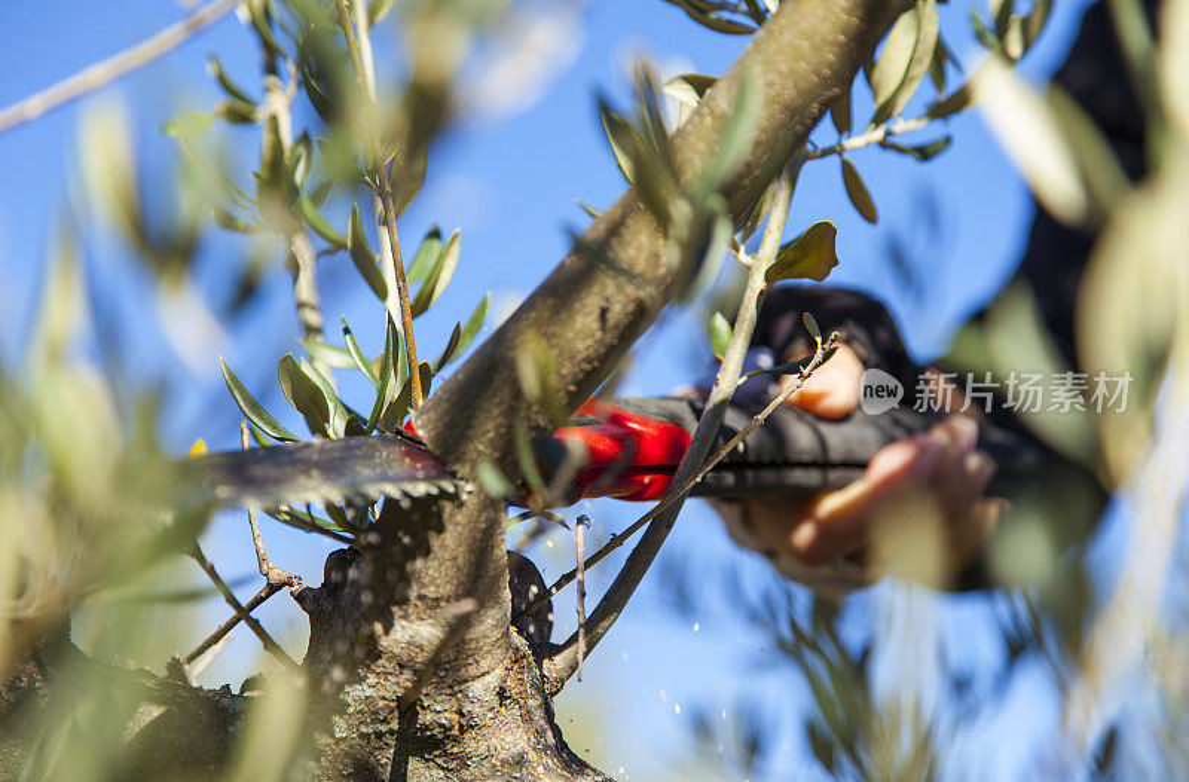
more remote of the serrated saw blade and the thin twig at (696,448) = The thin twig
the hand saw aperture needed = 42 millimeters
